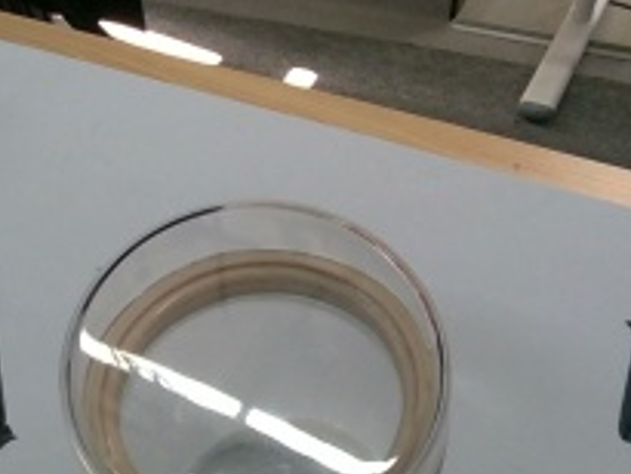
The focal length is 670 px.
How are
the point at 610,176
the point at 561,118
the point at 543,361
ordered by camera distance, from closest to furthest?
the point at 543,361 < the point at 610,176 < the point at 561,118

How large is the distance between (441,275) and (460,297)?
0.042 feet

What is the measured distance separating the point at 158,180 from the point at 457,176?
0.467 feet

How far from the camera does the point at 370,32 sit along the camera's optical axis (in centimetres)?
158.9

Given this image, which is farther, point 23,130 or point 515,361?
point 23,130

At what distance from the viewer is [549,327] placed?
0.861ft

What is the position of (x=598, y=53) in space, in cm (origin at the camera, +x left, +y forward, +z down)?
(-60.0, 151.3, -39.0)

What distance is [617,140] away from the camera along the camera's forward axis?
4.335 feet

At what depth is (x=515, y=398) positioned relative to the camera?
0.792 ft

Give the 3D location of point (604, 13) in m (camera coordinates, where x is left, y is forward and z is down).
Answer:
(-0.656, 1.623, -0.509)

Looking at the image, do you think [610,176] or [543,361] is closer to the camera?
[543,361]

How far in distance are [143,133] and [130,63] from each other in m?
0.088

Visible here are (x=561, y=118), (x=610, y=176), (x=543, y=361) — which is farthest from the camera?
(x=561, y=118)

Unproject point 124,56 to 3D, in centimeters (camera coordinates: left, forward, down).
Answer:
(12.3, 42.3, -11.5)

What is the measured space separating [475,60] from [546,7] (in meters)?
0.264

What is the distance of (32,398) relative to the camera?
24.3 centimetres

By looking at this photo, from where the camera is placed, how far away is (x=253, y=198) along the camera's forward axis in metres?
0.314

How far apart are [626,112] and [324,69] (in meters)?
0.610

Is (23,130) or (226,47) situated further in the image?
(226,47)

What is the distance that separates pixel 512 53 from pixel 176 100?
1295 mm

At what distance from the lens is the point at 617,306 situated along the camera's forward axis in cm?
26.8

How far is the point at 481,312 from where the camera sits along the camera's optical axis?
267mm

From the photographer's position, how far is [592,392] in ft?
0.797
